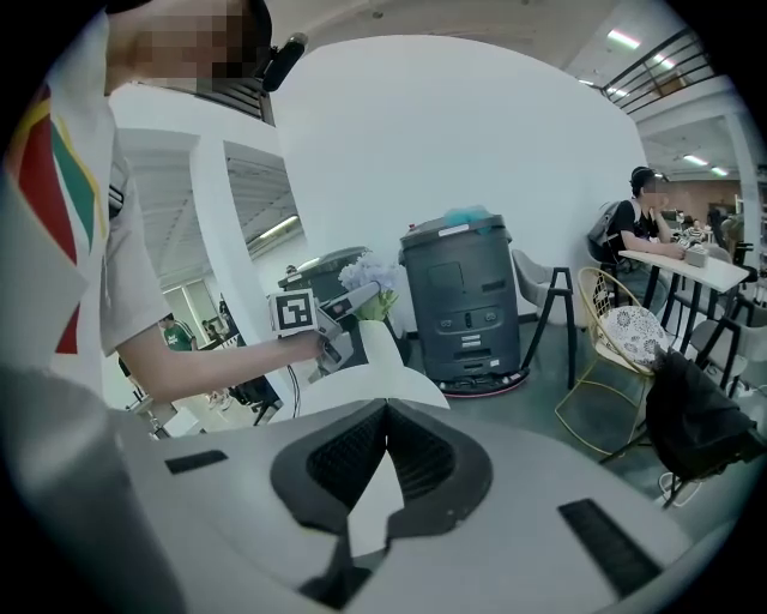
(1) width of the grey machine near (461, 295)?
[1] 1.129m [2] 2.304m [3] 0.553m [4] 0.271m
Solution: 3
